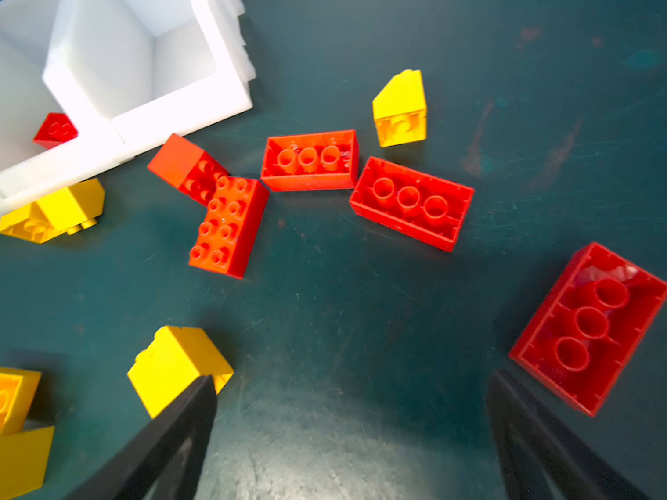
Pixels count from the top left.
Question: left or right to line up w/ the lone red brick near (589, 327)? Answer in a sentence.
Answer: The lateral correction needed for the lone red brick near (589, 327) is to the right.

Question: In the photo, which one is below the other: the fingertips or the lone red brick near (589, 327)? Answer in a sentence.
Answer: In the photo, the fingertips are below the lone red brick near (589, 327).

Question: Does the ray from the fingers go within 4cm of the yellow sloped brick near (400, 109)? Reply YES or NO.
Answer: NO

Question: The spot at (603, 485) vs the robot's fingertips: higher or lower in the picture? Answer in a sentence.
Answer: The spot at (603, 485) is lower in the picture.

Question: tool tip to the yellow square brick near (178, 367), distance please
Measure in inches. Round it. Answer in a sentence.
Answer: The separation between the fingertips and the yellow square brick near (178, 367) measures 5in.

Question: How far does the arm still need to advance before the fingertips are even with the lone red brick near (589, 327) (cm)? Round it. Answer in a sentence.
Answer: Depth-wise, along the approach, the lone red brick near (589, 327) lies in front of the fingers by 4cm.

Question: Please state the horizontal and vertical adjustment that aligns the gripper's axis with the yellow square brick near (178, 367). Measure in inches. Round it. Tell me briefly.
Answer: You'd move 3in left and 2in down.

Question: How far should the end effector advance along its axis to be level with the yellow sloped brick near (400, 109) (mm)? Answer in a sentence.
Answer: Along the tool axis, the yellow sloped brick near (400, 109) sits beyond the tool tip by 131mm.

